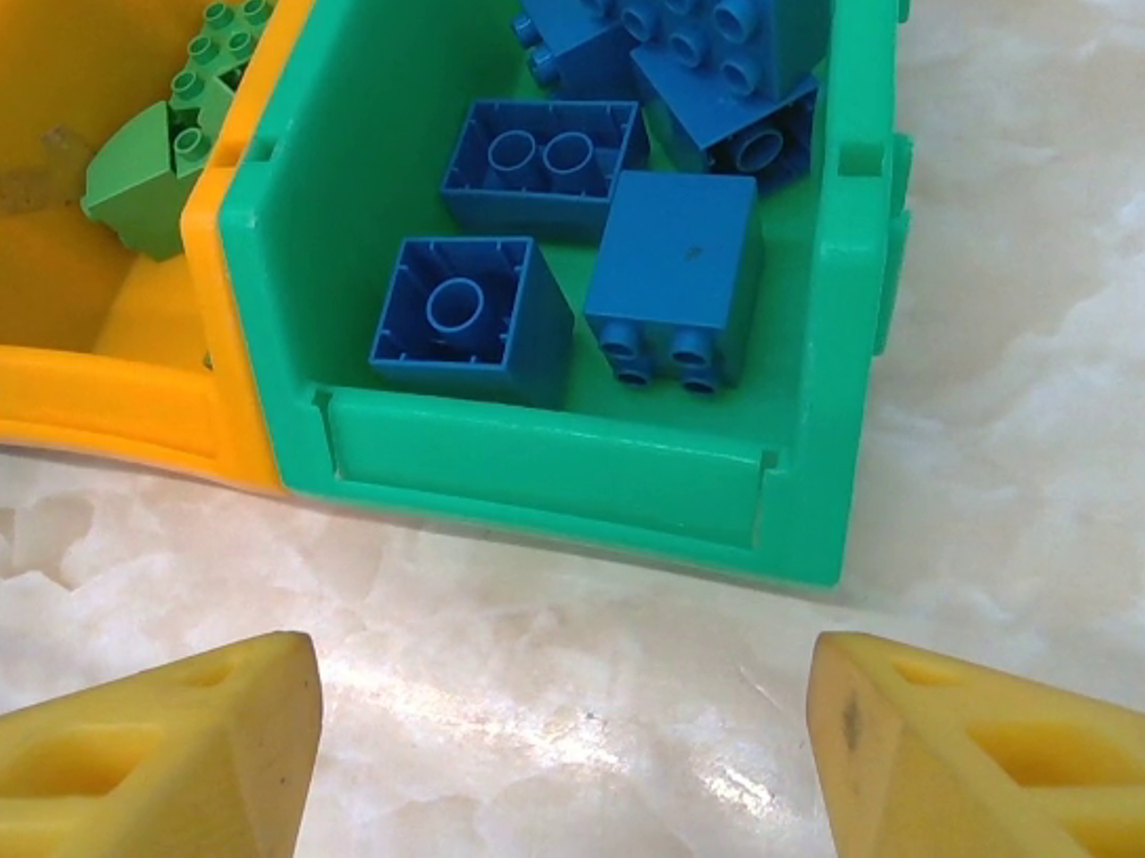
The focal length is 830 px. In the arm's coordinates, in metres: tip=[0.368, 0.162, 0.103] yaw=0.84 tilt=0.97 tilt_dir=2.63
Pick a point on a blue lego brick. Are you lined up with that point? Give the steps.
Blue lego brick: pixel (478, 320)
Going straight down, the gripper lands at: (698, 731)
Gap right in the image ≈ -0.033 m
Gap up in the image ≈ 0.078 m
Image right, in the arm's axes = (cos(yaw), sin(yaw)) = (cos(0.84), sin(0.84)) = (0.667, 0.745)
Image up, in the arm's axes = (-sin(yaw), cos(yaw)) = (-0.745, 0.667)
Move = gap right * image right + gap up * image up = -0.033 * (0.667, 0.745) + 0.078 * (-0.745, 0.667) = (-0.080, 0.027) m
Target = tip + move = (0.368, 0.162) + (-0.080, 0.027) = (0.288, 0.189) m
Length of the move = sqrt((-0.080)^2 + 0.027^2) = 0.084 m
Lined up (within 0.02 m)? 0.084 >= 0.02, so no
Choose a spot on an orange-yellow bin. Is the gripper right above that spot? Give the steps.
Orange-yellow bin: pixel (38, 333)
Going straight down, the gripper lands at: (698, 731)
Gap right in the image ≈ -0.179 m
Gap up in the image ≈ 0.110 m
Image right, in the arm's axes = (cos(yaw), sin(yaw)) = (cos(0.84), sin(0.84)) = (0.667, 0.745)
Image up, in the arm's axes = (-sin(yaw), cos(yaw)) = (-0.745, 0.667)
Move = gap right * image right + gap up * image up = -0.179 * (0.667, 0.745) + 0.110 * (-0.745, 0.667) = (-0.201, -0.060) m
Target = tip + move = (0.368, 0.162) + (-0.201, -0.060) = (0.167, 0.102) m
Length of the move = sqrt((-0.201)^2 + (-0.060)^2) = 0.210 m
Lined up (within 0.02 m)? 0.210 >= 0.02, so no
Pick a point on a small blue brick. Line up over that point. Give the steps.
Small blue brick: pixel (581, 53)
Going straight down, the gripper lands at: (698, 731)
Gap right in the image ≈ -0.010 m
Gap up in the image ≈ 0.161 m
Image right, in the arm's axes = (cos(yaw), sin(yaw)) = (cos(0.84), sin(0.84)) = (0.667, 0.745)
Image up, in the arm's axes = (-sin(yaw), cos(yaw)) = (-0.745, 0.667)
Move = gap right * image right + gap up * image up = -0.010 * (0.667, 0.745) + 0.161 * (-0.745, 0.667) = (-0.127, 0.100) m
Target = tip + move = (0.368, 0.162) + (-0.127, 0.100) = (0.241, 0.262) m
Length of the move = sqrt((-0.127)^2 + 0.100^2) = 0.162 m
Lined up already (within 0.02 m)? 0.162 >= 0.02, so no
